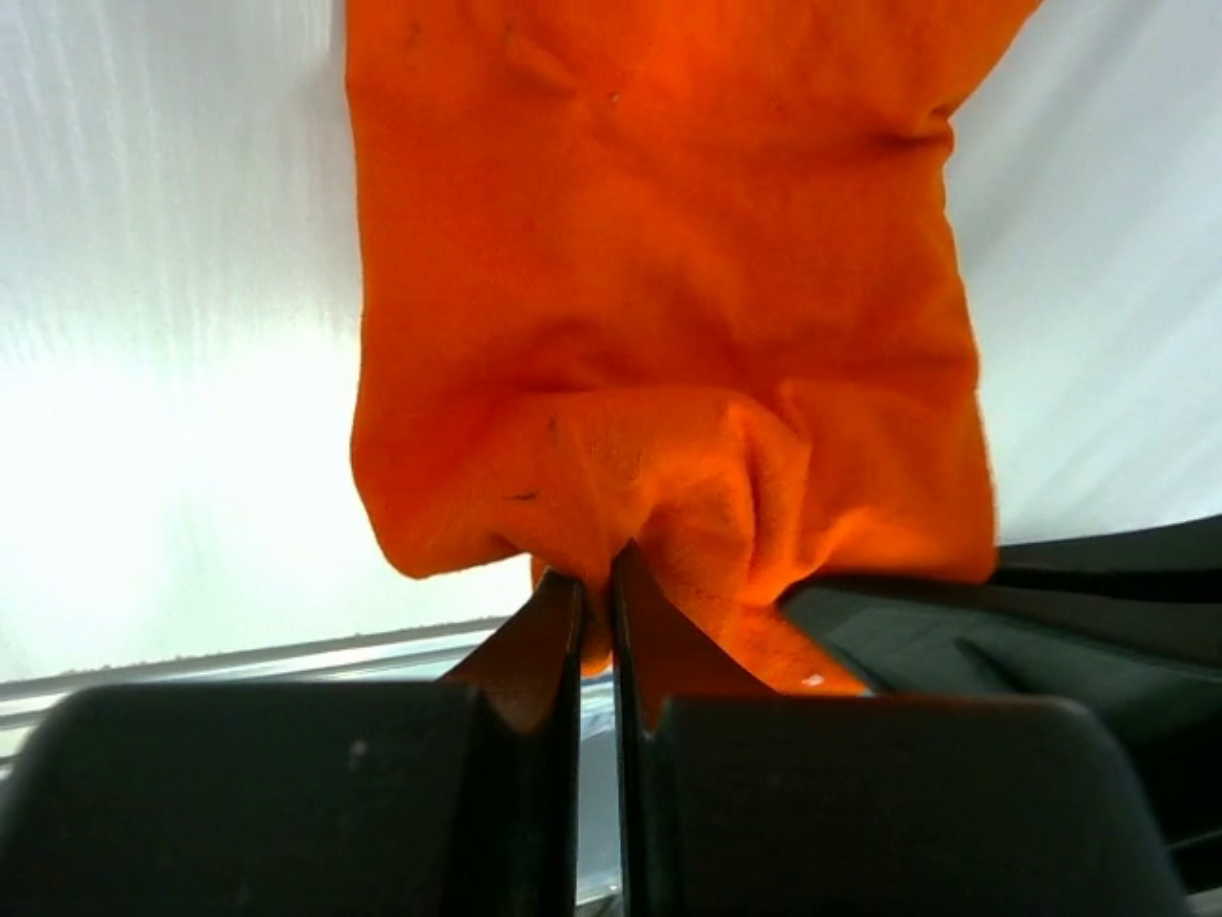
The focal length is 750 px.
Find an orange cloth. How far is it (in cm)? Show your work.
Position in the image: (669, 314)
Opposite edges: (363, 345), (972, 345)
Span in the image = 972 - 363 = 609 px
Physical span ≈ 12.8 cm
Distance = focal length * physical span / span in the image = 750 * 12.8 / 609 = 15.8 cm
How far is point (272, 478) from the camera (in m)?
0.210
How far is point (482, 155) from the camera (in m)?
0.141
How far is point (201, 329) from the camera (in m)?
0.170
